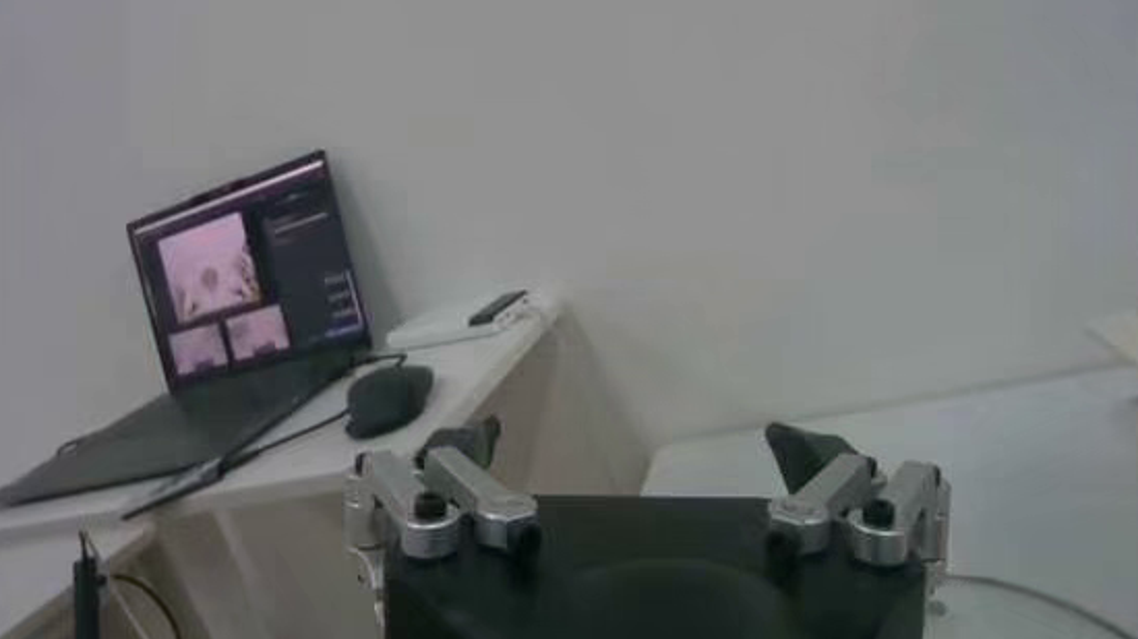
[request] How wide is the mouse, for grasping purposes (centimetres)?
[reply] Probably around 6.6 cm.
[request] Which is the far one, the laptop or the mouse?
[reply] Farther: the laptop
